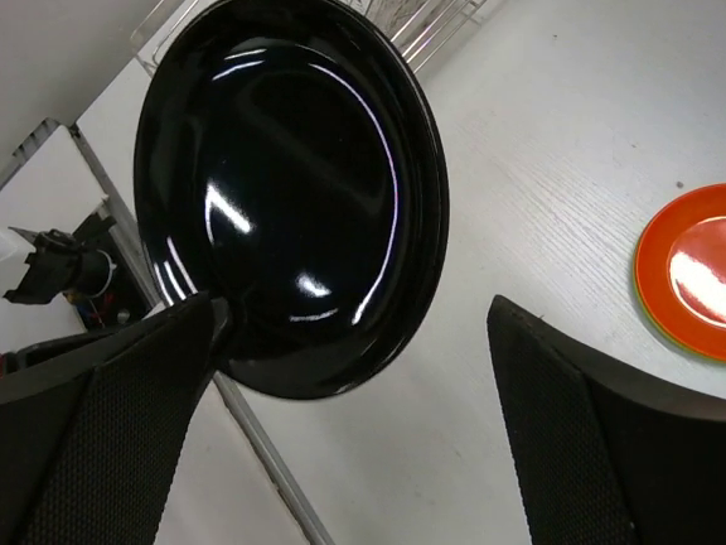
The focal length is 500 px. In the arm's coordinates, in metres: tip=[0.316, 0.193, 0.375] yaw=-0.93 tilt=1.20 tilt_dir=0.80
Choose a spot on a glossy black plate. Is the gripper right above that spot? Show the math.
Glossy black plate: at (293, 191)
Going straight down, the gripper lands at: (375, 315)
Offset right in the image ≈ -0.035 m
Offset up in the image ≈ 0.051 m
Image right, in the arm's axes = (cos(yaw), sin(yaw)) = (cos(-0.93), sin(-0.93)) = (0.598, -0.802)
Image up, in the arm's axes = (-sin(yaw), cos(yaw)) = (0.802, 0.598)
Move = offset right × image right + offset up × image up = -0.035 × (0.598, -0.802) + 0.051 × (0.802, 0.598) = (0.020, 0.059) m
Target = tip + move = (0.316, 0.193) + (0.020, 0.059) = (0.336, 0.252) m
Length of the move = √(0.020² + 0.059²) = 0.062 m
Lined up (within 0.02 m)? 0.062 ≥ 0.02, so no
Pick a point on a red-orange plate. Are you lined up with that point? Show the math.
Red-orange plate: at (705, 251)
Going straight down, the gripper lands at: (375, 315)
Offset right in the image ≈ 0.184 m
Offset up in the image ≈ 0.097 m
Image right, in the arm's axes = (cos(yaw), sin(yaw)) = (cos(-0.93), sin(-0.93)) = (0.598, -0.802)
Image up, in the arm's axes = (-sin(yaw), cos(yaw)) = (0.802, 0.598)
Move = offset right × image right + offset up × image up = 0.184 × (0.598, -0.802) + 0.097 × (0.802, 0.598) = (0.188, -0.090) m
Target = tip + move = (0.316, 0.193) + (0.188, -0.090) = (0.504, 0.103) m
Length of the move = √(0.188² + (-0.090)²) = 0.208 m
Lined up (within 0.02 m)? 0.208 ≥ 0.02, so no
